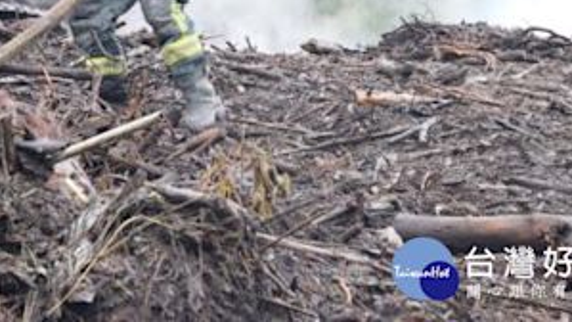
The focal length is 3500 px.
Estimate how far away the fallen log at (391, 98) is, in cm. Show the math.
Opposite edges: (354, 97), (440, 99)
Real size ≈ 38.0 cm
Size in the image = √((440 - 354)² + (99 - 97)²) = 86 px
Distance from the camera = focal length · real size / size in the image = 3500 · 38.0 / 86 = 1546.5 cm
